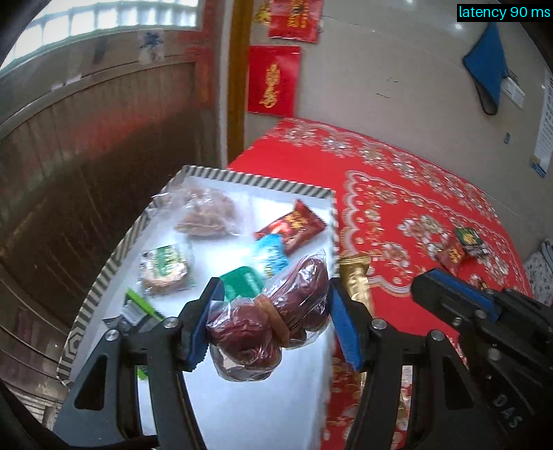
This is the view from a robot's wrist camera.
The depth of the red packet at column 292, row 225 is 241 millimetres.
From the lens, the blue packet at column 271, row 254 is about 206 millimetres away.
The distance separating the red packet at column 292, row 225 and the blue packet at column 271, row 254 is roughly 51 millimetres.
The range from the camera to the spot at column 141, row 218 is 213 millimetres.
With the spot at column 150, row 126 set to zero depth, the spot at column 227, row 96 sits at 199 millimetres.
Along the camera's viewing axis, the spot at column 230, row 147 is 725 millimetres out.
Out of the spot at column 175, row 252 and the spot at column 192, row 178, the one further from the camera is the spot at column 192, row 178.
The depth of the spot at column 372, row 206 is 334 millimetres.
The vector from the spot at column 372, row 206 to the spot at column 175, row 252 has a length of 306 millimetres.
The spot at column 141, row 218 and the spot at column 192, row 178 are 114 millimetres apart.
